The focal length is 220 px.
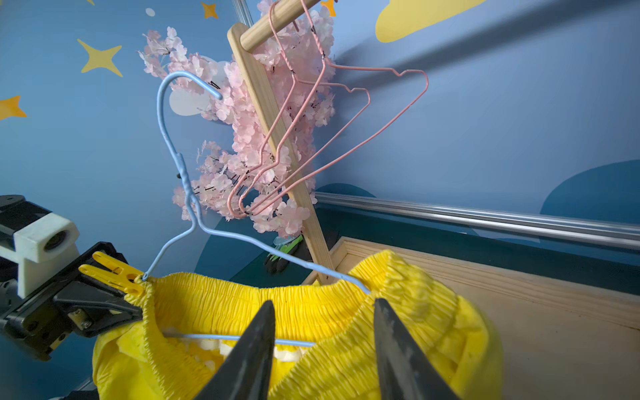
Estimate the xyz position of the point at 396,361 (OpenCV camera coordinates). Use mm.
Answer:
(23, 48, 67)

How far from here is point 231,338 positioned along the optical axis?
0.23 m

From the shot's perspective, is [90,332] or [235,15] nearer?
[90,332]

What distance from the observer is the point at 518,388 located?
0.32m

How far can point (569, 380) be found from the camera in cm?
30.8

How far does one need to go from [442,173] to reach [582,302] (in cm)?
32.4

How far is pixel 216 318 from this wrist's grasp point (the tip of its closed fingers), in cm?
19.5

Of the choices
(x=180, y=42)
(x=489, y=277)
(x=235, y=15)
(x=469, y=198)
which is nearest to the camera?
(x=489, y=277)

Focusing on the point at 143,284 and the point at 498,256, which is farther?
the point at 498,256

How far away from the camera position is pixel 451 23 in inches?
17.38

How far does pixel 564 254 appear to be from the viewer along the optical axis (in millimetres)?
466

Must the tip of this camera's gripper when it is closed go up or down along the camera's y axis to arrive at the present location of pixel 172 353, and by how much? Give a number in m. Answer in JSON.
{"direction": "down", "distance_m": 0.096}

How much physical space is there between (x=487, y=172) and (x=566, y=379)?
0.35 meters

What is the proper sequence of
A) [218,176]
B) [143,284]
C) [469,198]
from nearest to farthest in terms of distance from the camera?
1. [143,284]
2. [469,198]
3. [218,176]

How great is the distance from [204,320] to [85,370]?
0.71m

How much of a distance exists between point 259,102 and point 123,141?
465 millimetres

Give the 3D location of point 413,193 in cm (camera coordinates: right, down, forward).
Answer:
(27.9, 1.6, 67.0)

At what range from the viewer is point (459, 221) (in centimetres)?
57.1

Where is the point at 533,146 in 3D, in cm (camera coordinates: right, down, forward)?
(41.6, -7.5, 43.8)

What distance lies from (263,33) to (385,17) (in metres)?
0.31

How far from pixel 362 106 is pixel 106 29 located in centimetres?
70.7

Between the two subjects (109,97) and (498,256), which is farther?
(109,97)

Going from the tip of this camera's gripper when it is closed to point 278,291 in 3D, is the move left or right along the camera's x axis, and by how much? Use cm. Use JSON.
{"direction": "left", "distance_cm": 4.4}

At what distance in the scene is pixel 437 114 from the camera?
0.53 metres

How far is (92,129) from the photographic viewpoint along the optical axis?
0.57 m

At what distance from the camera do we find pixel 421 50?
497 millimetres

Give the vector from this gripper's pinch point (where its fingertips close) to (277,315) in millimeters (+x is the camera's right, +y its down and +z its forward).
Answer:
(-43, 67, 126)
